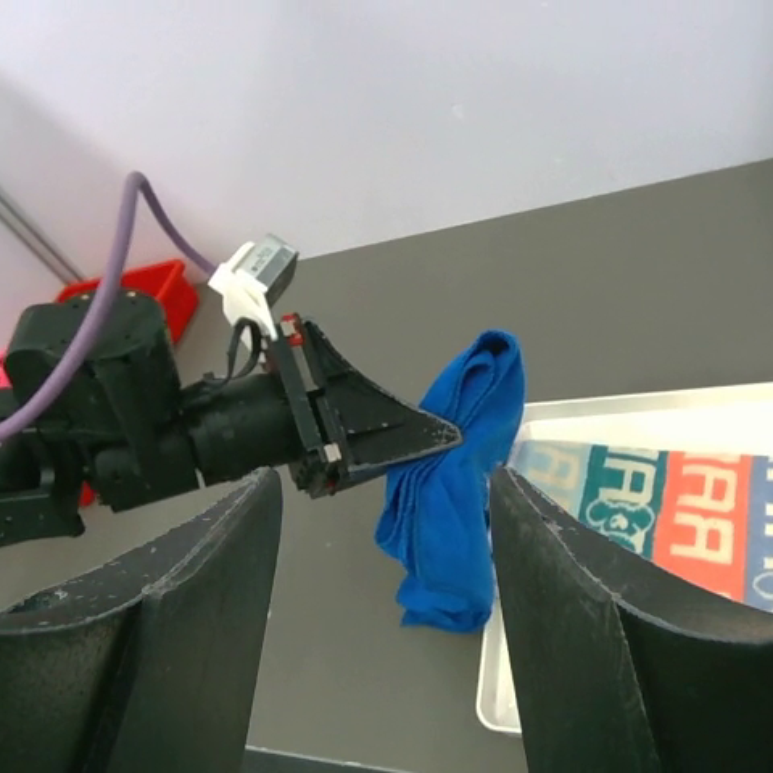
Could you estimate how far the blue towel at pixel column 434, row 527 is from the camera? Reply in plain English.
The blue towel at pixel column 434, row 527 appears at a camera distance of 38.6 cm.
Identify whether the blue towel at pixel column 434, row 527 is left or right of the gripper in the image. Reply in plain English.
With respect to the fingers, the blue towel at pixel column 434, row 527 is located on the right.
